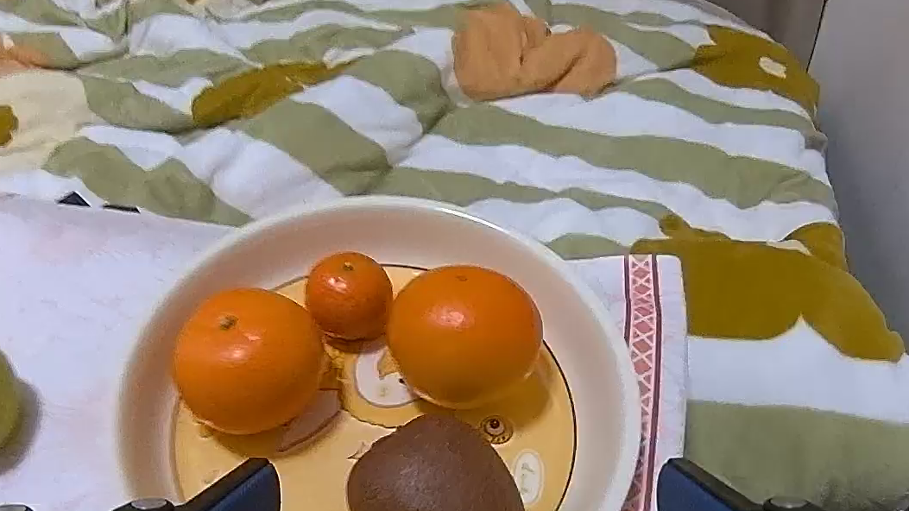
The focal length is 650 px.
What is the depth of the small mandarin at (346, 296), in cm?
26.8
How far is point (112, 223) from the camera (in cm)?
33.9
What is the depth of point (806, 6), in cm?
100.0
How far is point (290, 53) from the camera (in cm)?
79.9
